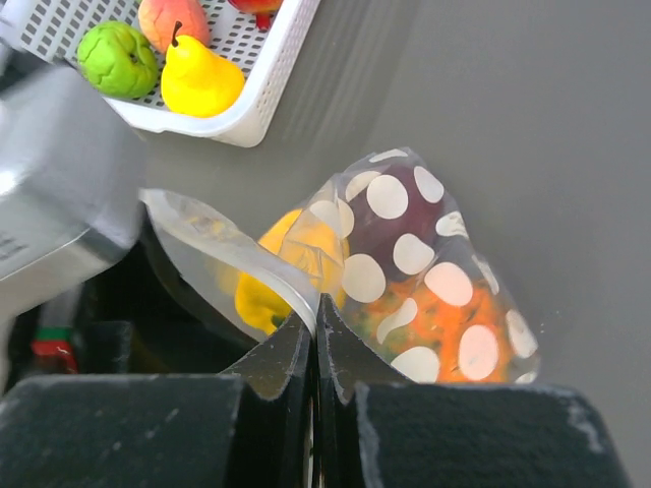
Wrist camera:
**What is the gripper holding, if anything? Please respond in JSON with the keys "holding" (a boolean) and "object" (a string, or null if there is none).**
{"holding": true, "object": "transparent plastic bag with white polka dots"}

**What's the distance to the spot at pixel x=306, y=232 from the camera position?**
around 23 cm

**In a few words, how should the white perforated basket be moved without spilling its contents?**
Keep it level and move slowly.

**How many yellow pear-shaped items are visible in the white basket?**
There is one yellow pear-shaped item in the white basket.

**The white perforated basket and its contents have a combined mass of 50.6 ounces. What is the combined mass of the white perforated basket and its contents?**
The combined mass of the basket and its contents is 50.6 ounces.

